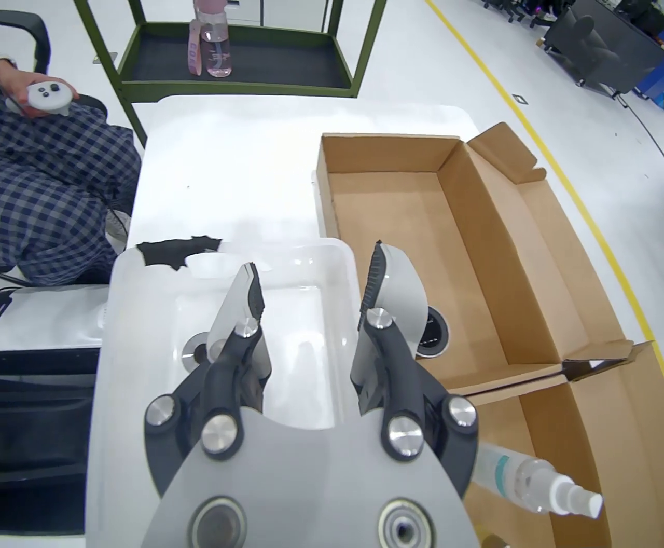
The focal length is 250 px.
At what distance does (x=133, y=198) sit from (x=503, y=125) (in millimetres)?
739

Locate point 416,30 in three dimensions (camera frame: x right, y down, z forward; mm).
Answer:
(813, -1964, 1939)

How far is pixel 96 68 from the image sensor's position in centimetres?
125.9

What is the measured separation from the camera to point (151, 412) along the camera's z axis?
0.216 feet

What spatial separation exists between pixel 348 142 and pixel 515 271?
0.873 feet

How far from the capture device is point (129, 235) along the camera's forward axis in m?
0.31

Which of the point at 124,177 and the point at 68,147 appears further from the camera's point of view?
the point at 124,177

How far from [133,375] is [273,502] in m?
0.22

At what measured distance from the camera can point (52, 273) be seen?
44.3cm

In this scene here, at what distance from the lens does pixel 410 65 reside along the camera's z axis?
1.67 m

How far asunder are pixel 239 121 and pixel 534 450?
61.0cm

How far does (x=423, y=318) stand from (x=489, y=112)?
213.8 centimetres

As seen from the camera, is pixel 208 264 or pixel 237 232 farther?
pixel 237 232

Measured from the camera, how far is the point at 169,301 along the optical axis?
275mm

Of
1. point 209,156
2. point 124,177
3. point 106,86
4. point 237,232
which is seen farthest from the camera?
point 106,86

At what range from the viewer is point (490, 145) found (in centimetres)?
36.1

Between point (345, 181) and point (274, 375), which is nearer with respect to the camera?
point (274, 375)

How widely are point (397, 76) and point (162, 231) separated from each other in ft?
6.20

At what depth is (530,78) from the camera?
1.95 metres

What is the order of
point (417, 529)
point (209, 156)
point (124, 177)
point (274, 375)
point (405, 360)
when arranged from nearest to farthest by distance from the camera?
point (417, 529), point (405, 360), point (274, 375), point (209, 156), point (124, 177)

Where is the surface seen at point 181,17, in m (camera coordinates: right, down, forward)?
(-0.940, -1.677, 1.548)

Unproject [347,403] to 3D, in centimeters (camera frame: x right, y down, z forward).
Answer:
(2.7, 14.5, 25.4)

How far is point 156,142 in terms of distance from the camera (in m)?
0.37
